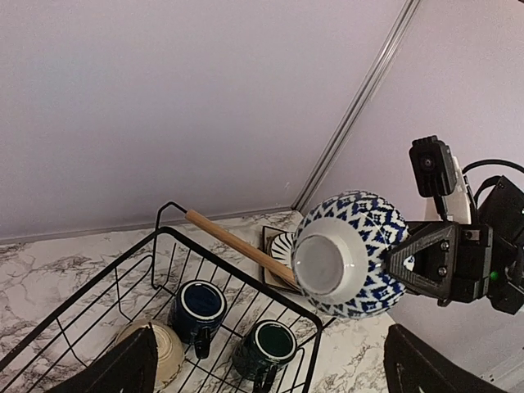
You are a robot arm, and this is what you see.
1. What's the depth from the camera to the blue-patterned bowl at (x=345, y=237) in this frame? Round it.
8 inches
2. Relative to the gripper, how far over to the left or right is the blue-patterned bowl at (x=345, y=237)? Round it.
right 2 inches
